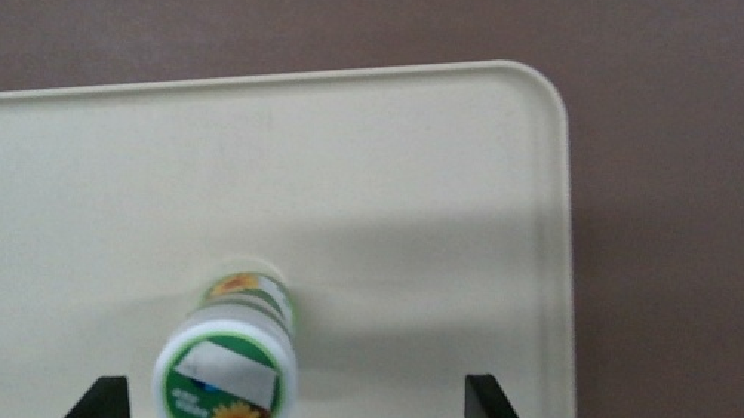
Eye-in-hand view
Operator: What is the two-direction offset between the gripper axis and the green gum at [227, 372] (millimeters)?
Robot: 31 mm left / 25 mm down
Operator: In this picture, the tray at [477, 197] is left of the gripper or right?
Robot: Right
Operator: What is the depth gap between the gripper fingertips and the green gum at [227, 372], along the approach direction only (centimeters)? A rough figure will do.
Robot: 6 cm
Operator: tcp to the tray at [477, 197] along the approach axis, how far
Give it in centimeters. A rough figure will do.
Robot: 15 cm
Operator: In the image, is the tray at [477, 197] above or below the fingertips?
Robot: Above
